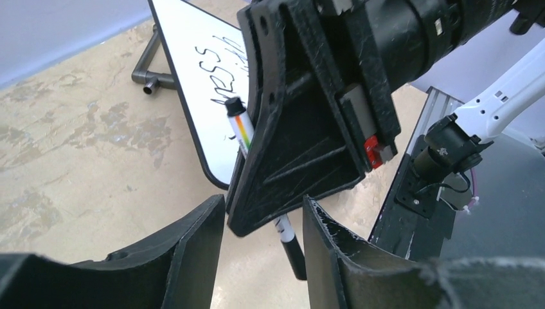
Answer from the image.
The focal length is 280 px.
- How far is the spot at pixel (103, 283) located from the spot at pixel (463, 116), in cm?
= 50.1
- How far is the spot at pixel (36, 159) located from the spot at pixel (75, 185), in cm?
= 8.4
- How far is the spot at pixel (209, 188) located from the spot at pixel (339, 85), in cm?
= 38.2
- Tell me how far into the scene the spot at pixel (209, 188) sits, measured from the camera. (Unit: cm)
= 46.8
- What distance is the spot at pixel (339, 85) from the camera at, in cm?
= 12.4
